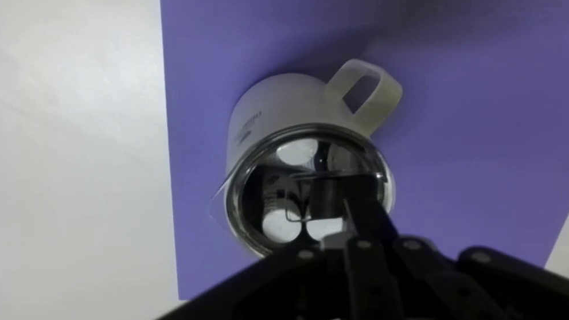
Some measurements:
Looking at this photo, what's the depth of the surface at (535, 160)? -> Around 13.0 inches
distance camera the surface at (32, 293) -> Around 13.3 inches
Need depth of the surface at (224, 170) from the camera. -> Around 12.0 inches
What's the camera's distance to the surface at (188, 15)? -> Around 10.2 inches
